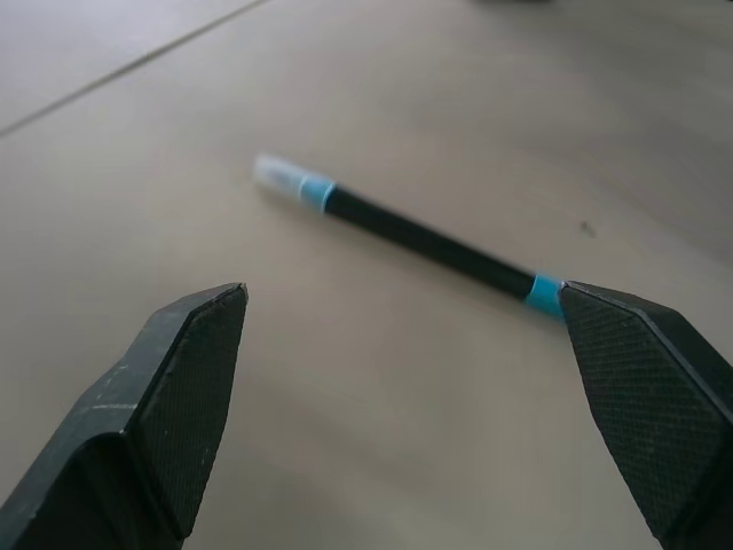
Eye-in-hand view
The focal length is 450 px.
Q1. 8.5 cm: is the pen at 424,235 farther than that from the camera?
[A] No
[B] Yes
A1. [B]

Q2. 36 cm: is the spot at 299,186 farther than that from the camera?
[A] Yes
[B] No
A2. [B]

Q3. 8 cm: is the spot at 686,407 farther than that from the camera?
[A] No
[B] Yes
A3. [A]

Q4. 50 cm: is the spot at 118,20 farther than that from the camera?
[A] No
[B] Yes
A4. [A]

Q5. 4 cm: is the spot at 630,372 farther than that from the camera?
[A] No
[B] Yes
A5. [B]

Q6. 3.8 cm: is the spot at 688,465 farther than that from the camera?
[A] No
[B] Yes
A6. [B]

